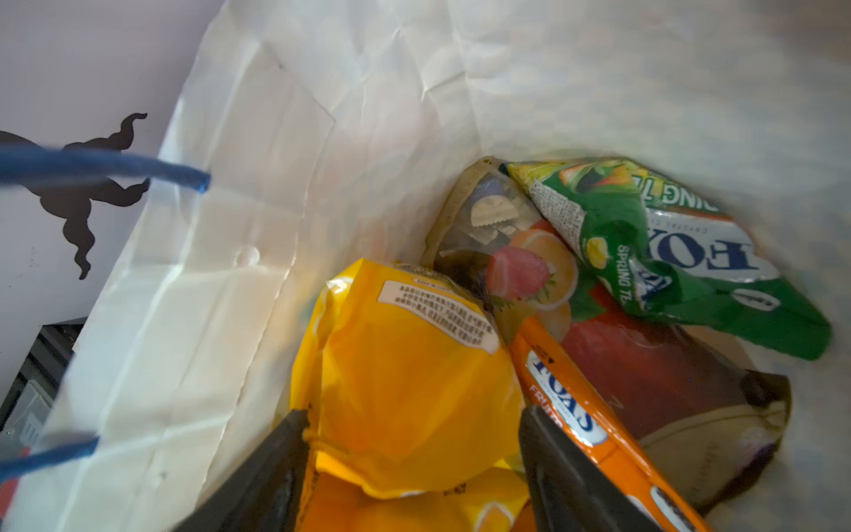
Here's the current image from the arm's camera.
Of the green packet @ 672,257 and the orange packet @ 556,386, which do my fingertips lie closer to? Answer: The orange packet
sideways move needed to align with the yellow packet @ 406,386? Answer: Left 4 mm
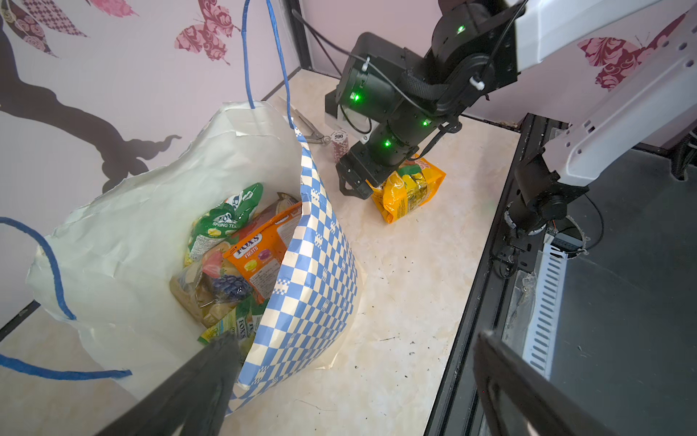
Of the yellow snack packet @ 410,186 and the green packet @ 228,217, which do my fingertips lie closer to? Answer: The green packet
